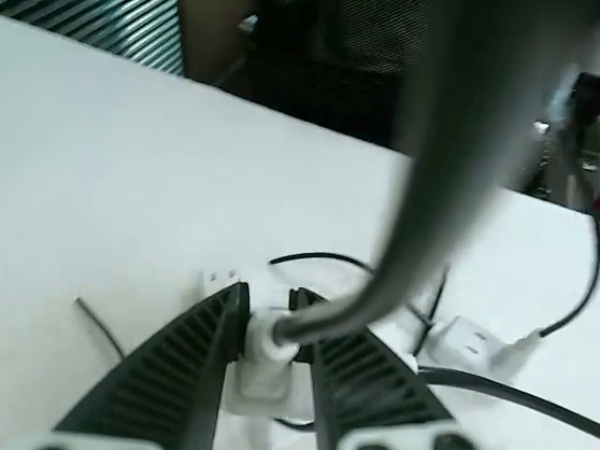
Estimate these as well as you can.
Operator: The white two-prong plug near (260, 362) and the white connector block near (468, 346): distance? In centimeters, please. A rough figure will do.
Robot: 21 centimeters
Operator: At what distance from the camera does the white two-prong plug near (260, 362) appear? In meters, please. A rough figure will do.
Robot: 0.12 meters
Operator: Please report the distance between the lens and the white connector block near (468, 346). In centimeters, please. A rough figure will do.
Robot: 29 centimeters
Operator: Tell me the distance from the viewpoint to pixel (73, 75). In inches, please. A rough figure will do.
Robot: 18 inches
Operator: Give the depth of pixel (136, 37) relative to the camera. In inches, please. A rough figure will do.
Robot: 42 inches
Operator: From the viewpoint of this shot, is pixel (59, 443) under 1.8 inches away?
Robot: nope
